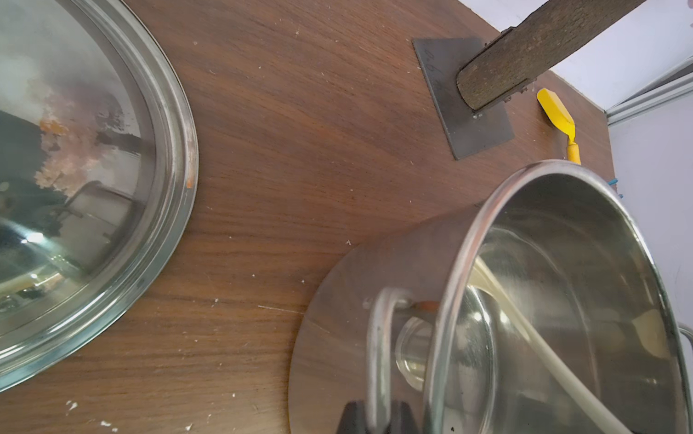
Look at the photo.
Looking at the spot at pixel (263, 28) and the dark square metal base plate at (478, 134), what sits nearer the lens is the spot at pixel (263, 28).
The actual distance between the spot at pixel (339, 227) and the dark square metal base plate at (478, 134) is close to 9.9 inches.
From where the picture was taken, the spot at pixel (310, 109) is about 11.8 inches away.
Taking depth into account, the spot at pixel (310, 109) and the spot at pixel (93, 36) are 6.0 inches apart.
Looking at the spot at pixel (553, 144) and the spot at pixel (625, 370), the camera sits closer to the spot at pixel (625, 370).
